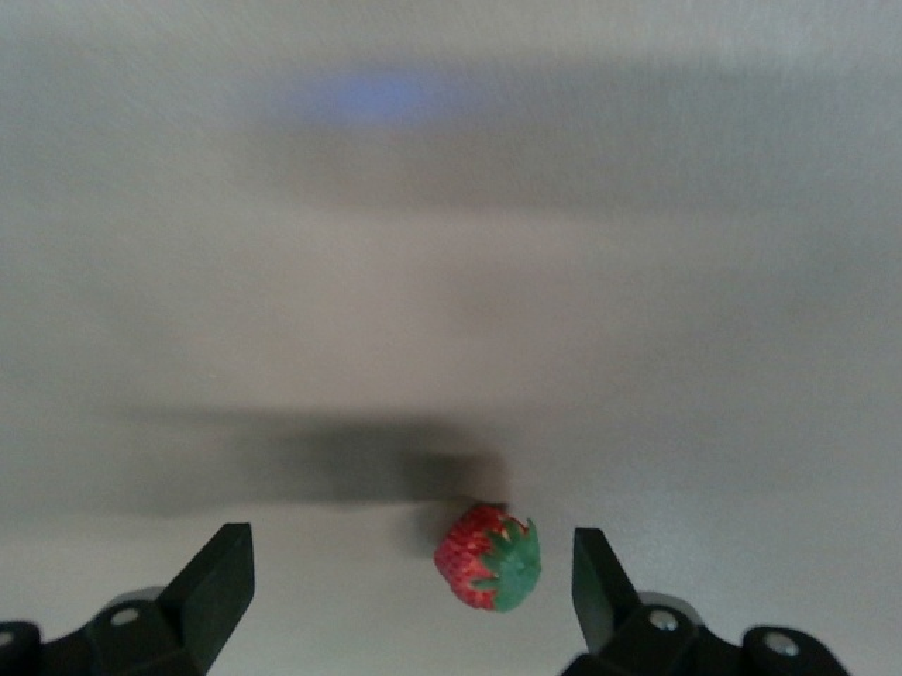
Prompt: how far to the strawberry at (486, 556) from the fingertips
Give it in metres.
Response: Around 0.022m.

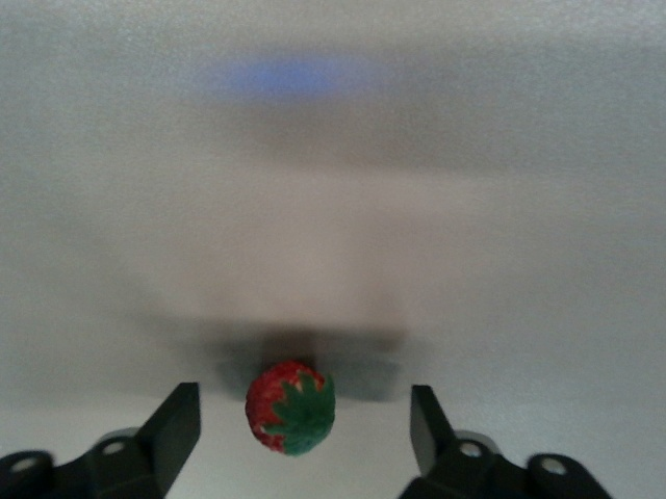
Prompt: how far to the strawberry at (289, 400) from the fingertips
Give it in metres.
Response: Around 0.029m.

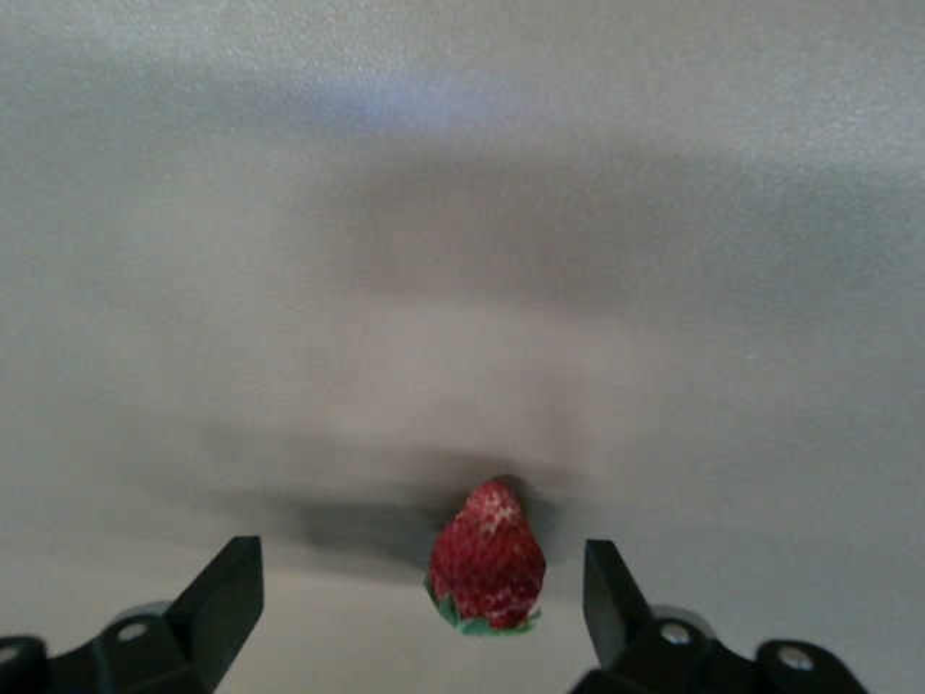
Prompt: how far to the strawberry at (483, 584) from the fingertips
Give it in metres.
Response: Around 0.034m.

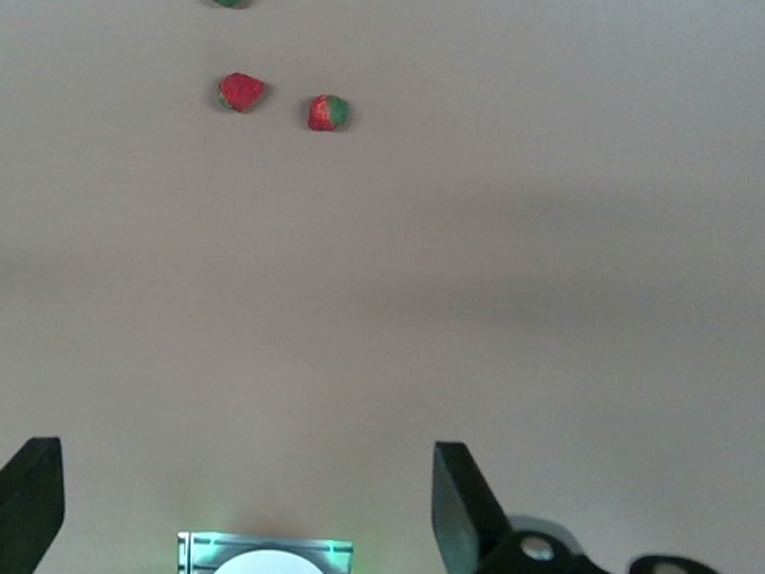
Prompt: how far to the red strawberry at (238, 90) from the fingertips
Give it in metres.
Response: Around 0.413m.

